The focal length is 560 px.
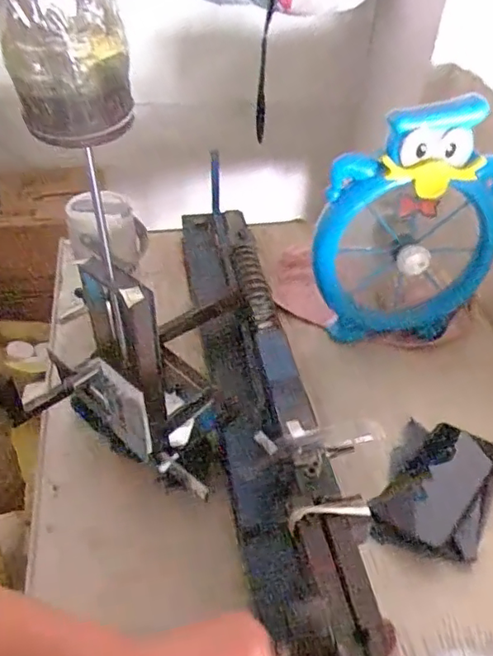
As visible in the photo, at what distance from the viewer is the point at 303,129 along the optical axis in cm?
130.7

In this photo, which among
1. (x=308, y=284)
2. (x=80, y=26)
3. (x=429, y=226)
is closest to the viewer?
(x=80, y=26)

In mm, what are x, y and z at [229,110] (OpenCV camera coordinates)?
(-37, -478, 1228)

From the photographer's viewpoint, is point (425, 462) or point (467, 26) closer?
point (425, 462)

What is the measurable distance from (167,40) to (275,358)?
2.363 ft

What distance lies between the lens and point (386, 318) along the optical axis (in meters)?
0.752

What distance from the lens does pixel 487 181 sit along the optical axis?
24.88 inches

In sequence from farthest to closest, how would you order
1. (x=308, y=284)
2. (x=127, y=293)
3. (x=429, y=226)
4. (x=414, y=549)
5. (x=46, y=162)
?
(x=46, y=162), (x=308, y=284), (x=429, y=226), (x=414, y=549), (x=127, y=293)

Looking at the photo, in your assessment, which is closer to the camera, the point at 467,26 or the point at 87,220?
the point at 87,220

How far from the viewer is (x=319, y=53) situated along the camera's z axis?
106.2 cm

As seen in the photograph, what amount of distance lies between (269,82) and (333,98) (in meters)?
0.159

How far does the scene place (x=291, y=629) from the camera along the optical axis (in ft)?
1.140

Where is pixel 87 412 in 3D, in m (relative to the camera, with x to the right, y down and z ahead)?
(-0.175, 0.093, 0.619)

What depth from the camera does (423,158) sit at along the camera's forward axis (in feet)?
1.975

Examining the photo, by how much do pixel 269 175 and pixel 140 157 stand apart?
12.96 inches

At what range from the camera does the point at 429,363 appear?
0.748 meters

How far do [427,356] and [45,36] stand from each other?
618 mm

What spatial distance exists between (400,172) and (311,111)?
71.4 centimetres

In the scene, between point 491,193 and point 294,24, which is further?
point 294,24

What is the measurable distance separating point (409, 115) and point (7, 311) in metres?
1.011

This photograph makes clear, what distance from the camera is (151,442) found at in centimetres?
51.5

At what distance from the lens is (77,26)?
0.267 m

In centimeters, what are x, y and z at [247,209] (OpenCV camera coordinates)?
(0.4, -33.1, 155.7)
